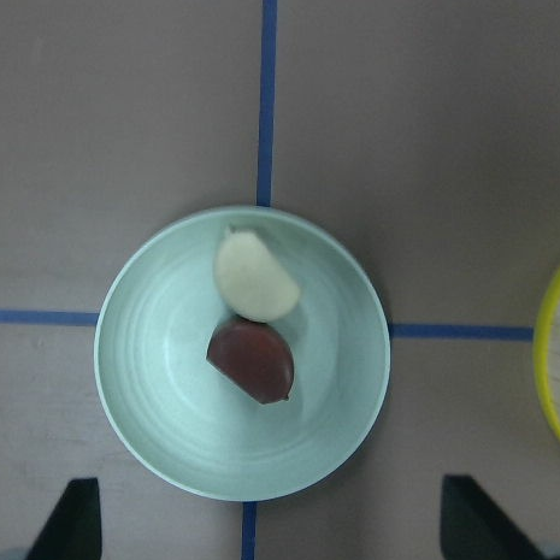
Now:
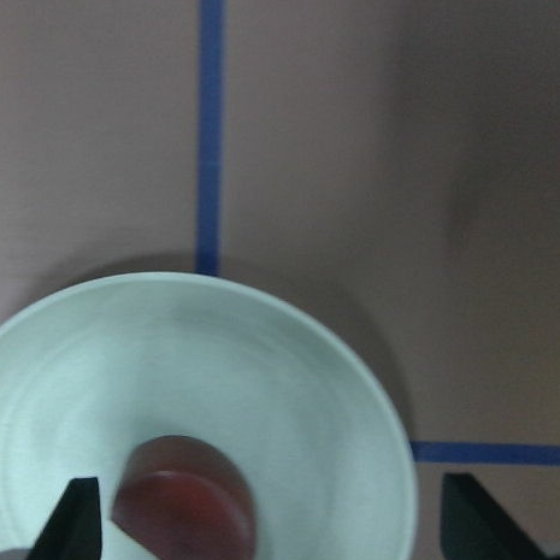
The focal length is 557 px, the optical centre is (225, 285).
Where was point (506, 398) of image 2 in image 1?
[448, 295]
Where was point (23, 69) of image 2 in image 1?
[152, 98]
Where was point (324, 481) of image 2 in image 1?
[335, 348]
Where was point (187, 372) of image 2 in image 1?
[249, 279]
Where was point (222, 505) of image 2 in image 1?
[275, 348]
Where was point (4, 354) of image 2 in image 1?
[141, 266]
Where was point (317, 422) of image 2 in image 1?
[330, 309]
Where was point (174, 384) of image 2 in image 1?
[241, 287]
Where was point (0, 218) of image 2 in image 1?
[136, 187]
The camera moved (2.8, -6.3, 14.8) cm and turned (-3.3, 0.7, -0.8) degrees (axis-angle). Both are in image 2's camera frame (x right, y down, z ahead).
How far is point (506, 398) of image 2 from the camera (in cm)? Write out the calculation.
Match in image 1: (448, 295)
Lens distortion: small
With the camera's turn undone = (448, 295) rotated by (3.3, -0.7, 0.8) degrees = (440, 266)
Shift in y = 266 - 398 = -132 px
Pixels from centre = 266 - 285 = -19 px
Depth = (focal length · move down - pixels from centre · move ahead) / shift = (557 · (-6.3) - (-19) · 14.8) / (-132) = (-3509.1 - (-281.2)) / (-132) = -3227.9 / (-132) = 24.5 cm
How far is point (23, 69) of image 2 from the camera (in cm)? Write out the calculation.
Match in image 1: (152, 98)
Lens distortion: small
With the camera's turn undone = (152, 98) rotated by (3.3, -0.7, 0.8) degrees = (146, 60)
Shift in x = 146 - 23 = 123 px
Pixels from centre = 146 - 225 = -79 px
Depth = (focal length · move right - pixels from centre · move ahead) / shift = (557 · 2.8 - (-79) · 14.8) / 123 = (1559.6 - (-1169.2)) / 123 = 2728.8 / 123 = 22.2 cm
